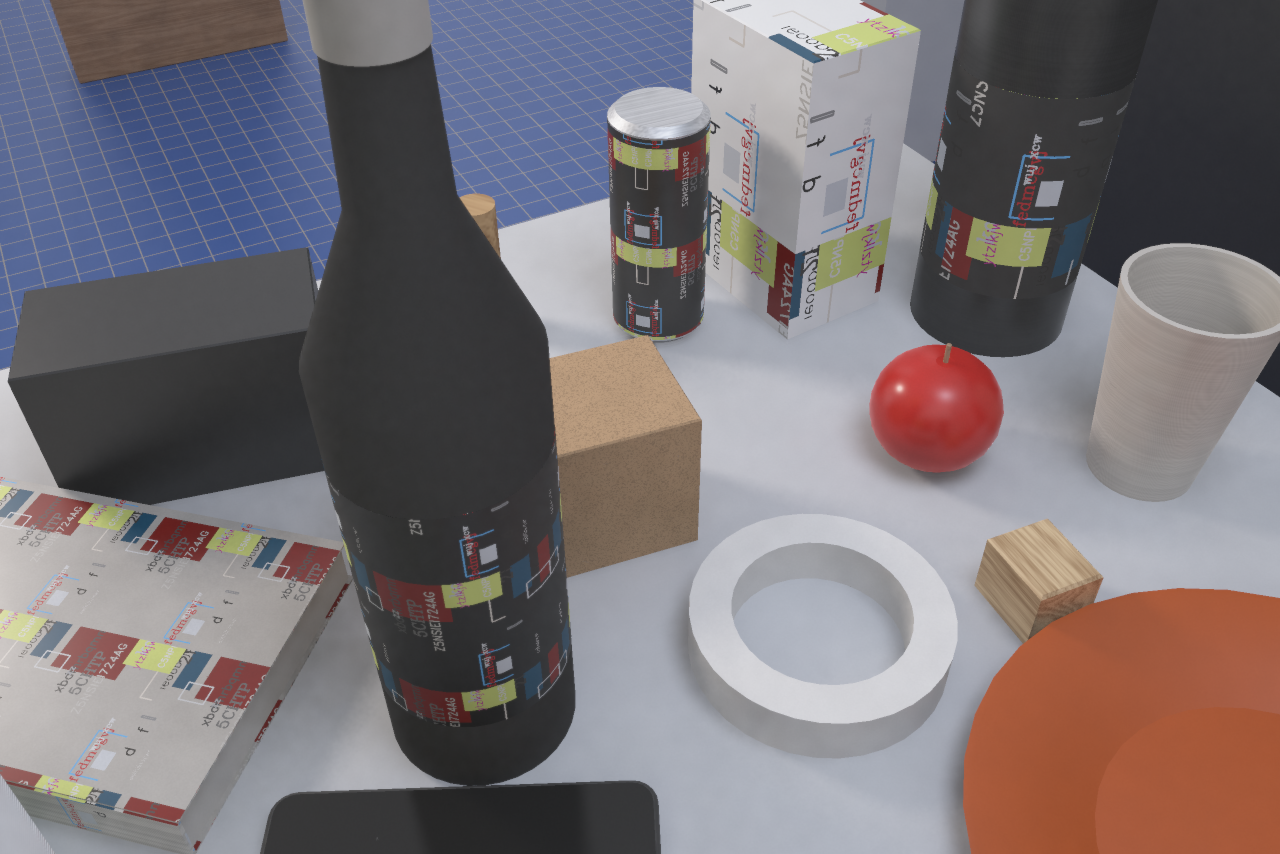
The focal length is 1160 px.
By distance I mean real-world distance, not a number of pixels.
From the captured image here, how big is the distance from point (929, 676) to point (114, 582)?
346 millimetres

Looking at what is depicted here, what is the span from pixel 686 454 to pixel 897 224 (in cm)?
32.2

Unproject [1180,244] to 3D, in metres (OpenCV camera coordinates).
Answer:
(0.251, -0.085, 0.537)

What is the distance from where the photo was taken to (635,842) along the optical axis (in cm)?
42.4

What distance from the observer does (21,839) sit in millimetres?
196

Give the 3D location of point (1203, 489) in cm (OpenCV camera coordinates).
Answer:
(27.8, 3.1, 56.9)

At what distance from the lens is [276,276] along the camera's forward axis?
1.833ft

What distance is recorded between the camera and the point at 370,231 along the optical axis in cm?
31.0

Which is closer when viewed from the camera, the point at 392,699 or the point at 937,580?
the point at 392,699

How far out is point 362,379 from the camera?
0.324m

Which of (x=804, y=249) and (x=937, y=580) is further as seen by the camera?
(x=804, y=249)

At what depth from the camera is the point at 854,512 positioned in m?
0.560

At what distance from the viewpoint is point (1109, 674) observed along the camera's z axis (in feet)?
1.555

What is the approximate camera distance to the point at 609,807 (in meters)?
0.435

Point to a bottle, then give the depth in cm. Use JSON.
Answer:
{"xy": [434, 421], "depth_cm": 32.7}

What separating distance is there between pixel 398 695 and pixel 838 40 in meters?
0.373

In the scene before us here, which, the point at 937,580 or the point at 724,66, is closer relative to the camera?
the point at 937,580

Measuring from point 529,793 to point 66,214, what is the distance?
2.209 metres
